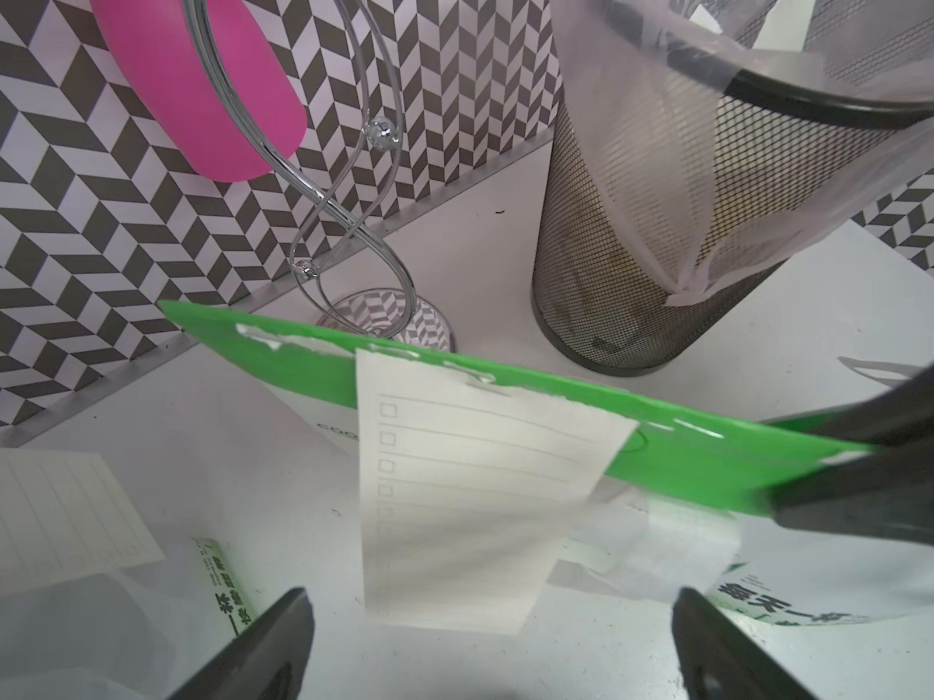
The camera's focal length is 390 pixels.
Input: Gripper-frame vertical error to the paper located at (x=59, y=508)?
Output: Move the gripper 2.9 cm down.
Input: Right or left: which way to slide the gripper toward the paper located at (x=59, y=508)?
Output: Hmm, left.
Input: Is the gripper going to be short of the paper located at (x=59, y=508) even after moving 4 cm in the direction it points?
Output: yes
